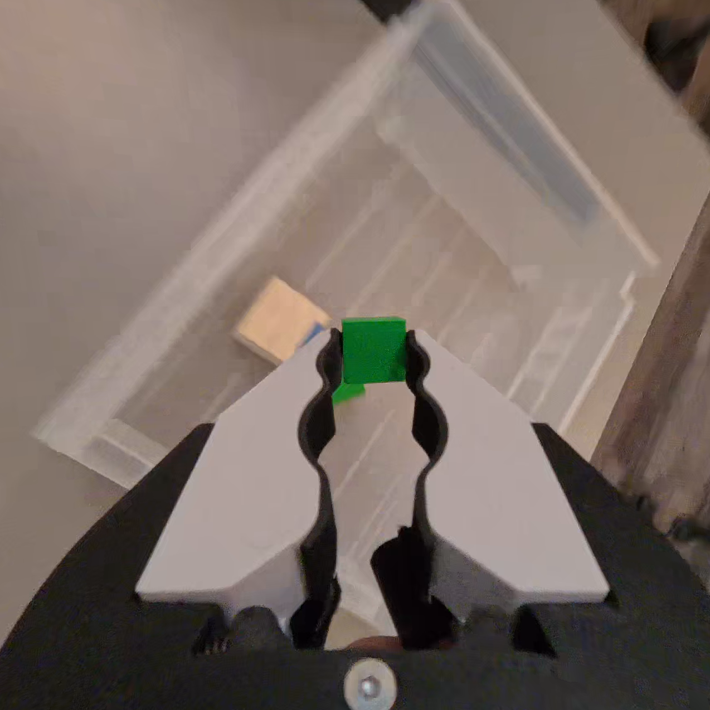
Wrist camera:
Query: Find the real distance, not the image one, between the green cube at (372, 352) and the tan cube at (277, 323). Answer in millimetres.
Result: About 135 millimeters, straight-line.
Query: Compare the tan cube at (277, 323) with the green cube at (372, 352): which one is closer to the camera?
Result: The green cube, it seems.
Query: What's the depth to the point at (597, 42)? Answer in millimetres.
Result: It's about 415 millimeters away.
Query: Camera distance of the point at (268, 361)? Answer in millimetres.
Result: It's roughly 299 millimeters from the lens.
Query: Camera-to-point at (324, 228) range? Answer in millimetres.
Result: Roughly 318 millimeters from the viewpoint.
Query: What is the distance between the point at (247, 339) and the point at (597, 42), measured point to point? Answer in millimetres.
Result: 424 millimeters or so.
Query: How much farther off is the point at (659, 395) than the point at (247, 339)? Answer in millimetres.
Result: I'd say 1257 millimeters.
Query: Range to the point at (221, 606)? Answer in millimetres.
Result: Depth: 61 millimeters.
